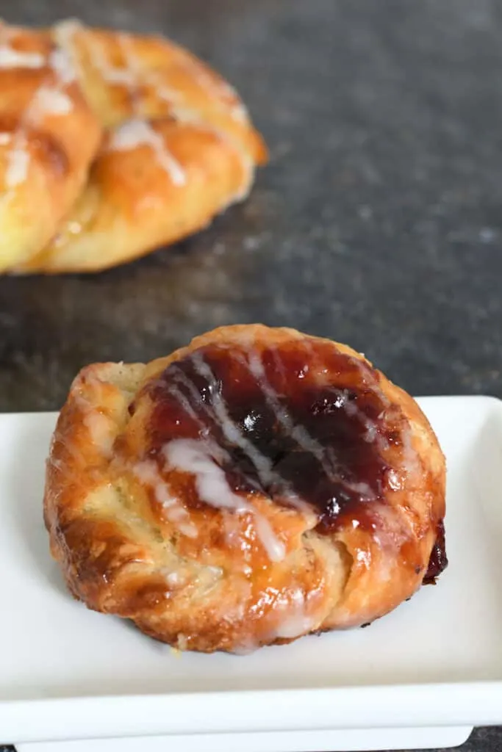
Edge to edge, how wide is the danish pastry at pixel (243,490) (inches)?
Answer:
4 inches
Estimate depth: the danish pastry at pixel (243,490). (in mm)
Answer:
321 millimeters
